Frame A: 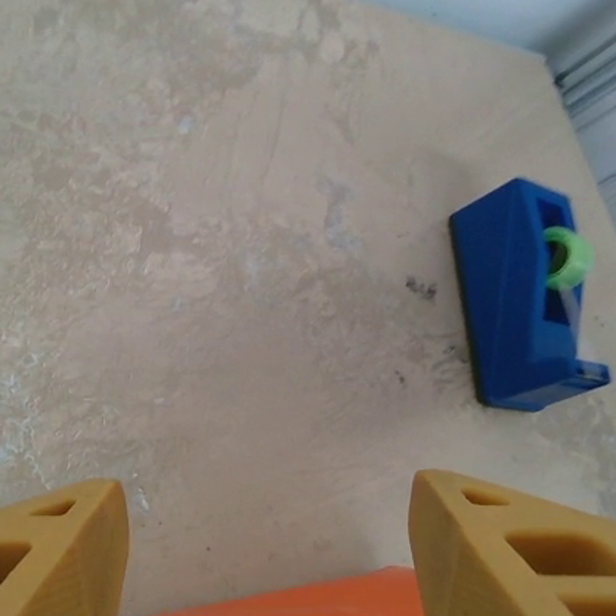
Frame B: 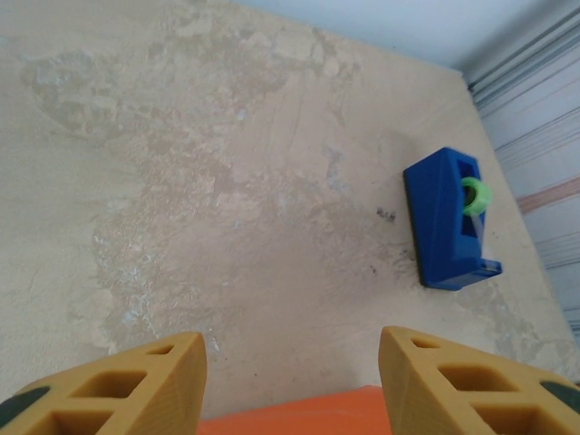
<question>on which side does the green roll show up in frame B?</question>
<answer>Right</answer>
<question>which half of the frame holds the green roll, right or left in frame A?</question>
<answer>Right</answer>
